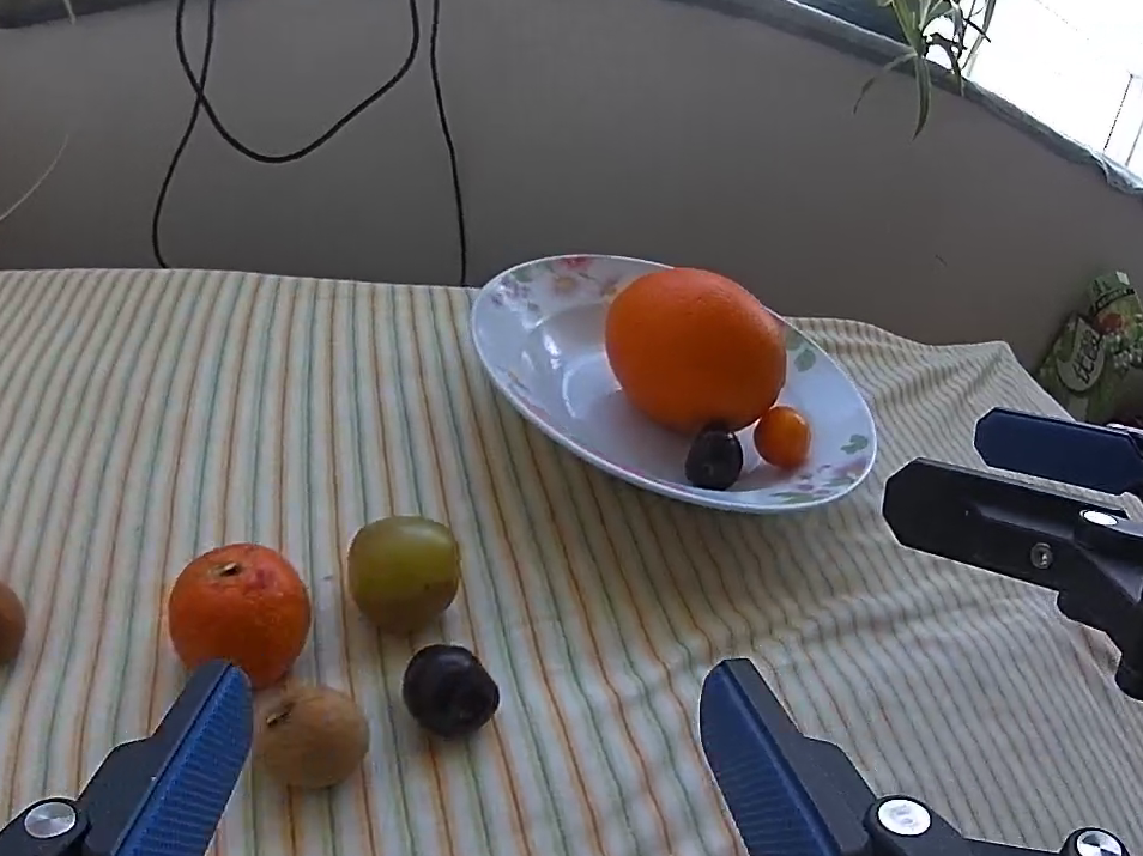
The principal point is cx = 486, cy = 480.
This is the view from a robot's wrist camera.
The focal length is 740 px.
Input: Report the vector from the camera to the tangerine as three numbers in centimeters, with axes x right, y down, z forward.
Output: (-5.8, 3.3, 17.0)
